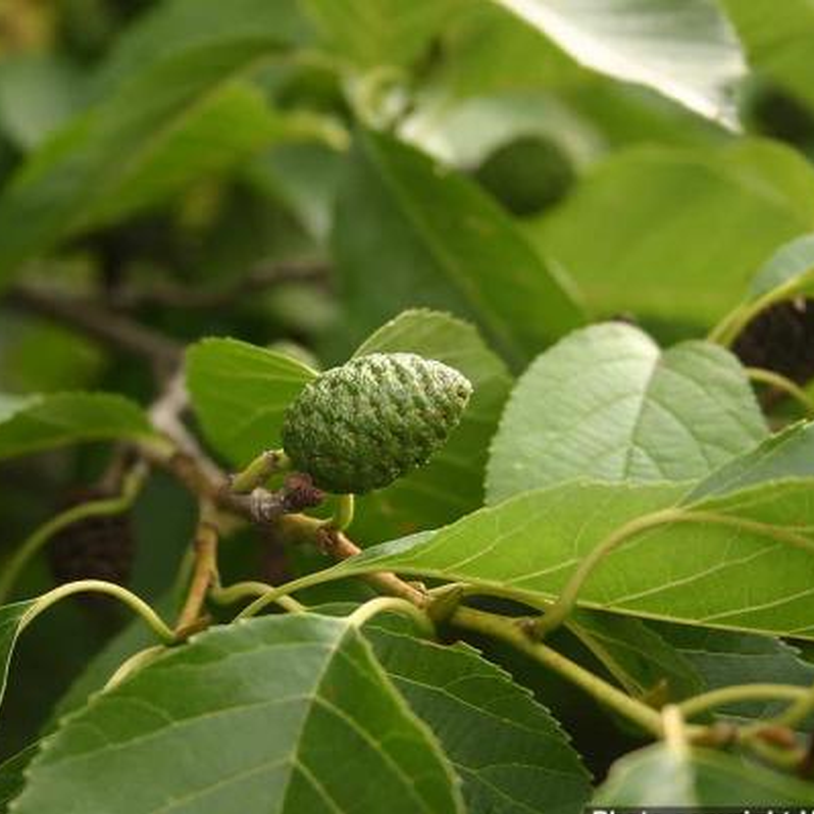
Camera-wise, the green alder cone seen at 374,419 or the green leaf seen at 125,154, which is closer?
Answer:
the green alder cone
